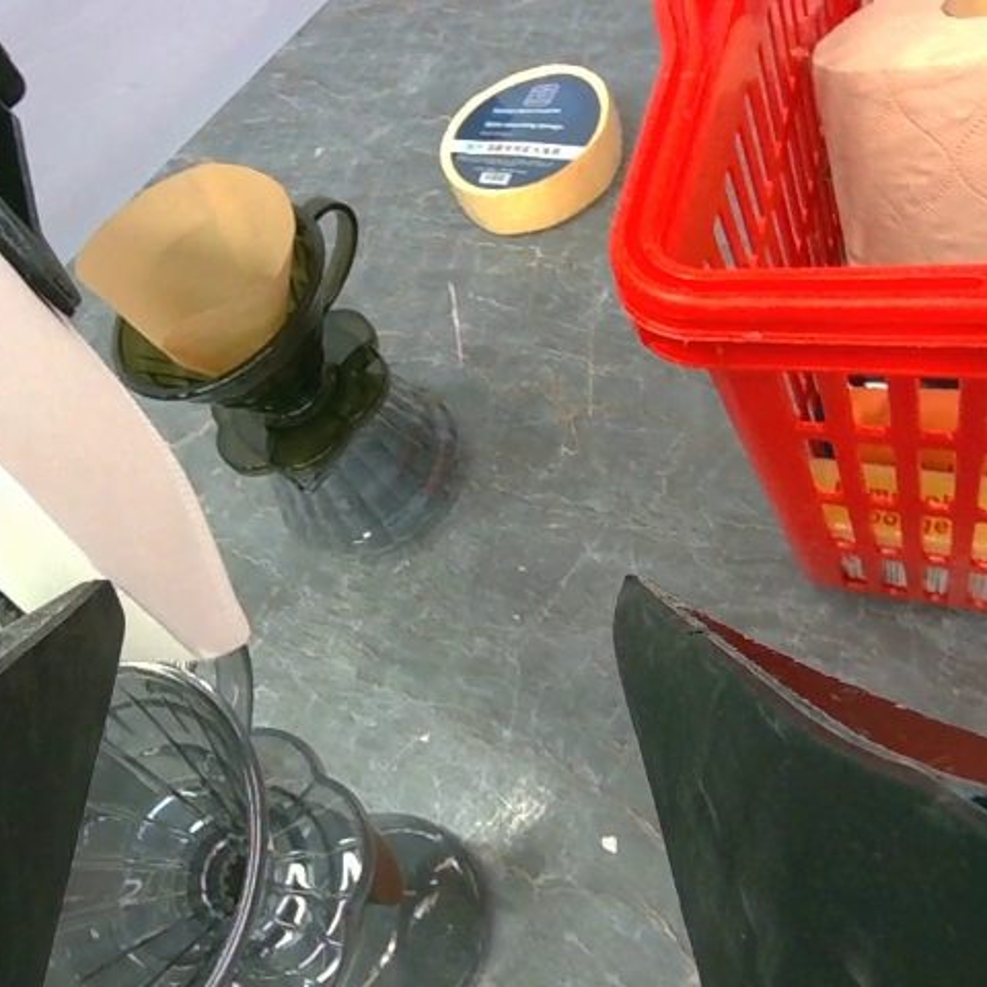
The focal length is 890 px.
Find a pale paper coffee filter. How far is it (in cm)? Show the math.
Pixel: (190, 256)
Opposite edges: (142, 332), (275, 180)
Span in the image = sqrt((275 - 142)**2 + (332 - 180)**2) = 202 px
Real span ~ 8.2 cm
Distance from the camera = focal length * real span / span in the image = 890 * 8.2 / 202 = 36.1 cm
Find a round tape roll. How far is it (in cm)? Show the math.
Pixel: (535, 134)
Opposite edges: (455, 189), (613, 110)
Span in the image = sqrt((613 - 455)**2 + (189 - 110)**2) = 177 px
Real span ~ 10.2 cm
Distance from the camera = focal length * real span / span in the image = 890 * 10.2 / 177 = 51.3 cm
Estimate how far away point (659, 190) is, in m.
0.21
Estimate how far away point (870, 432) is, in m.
0.24
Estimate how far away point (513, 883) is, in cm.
38.3
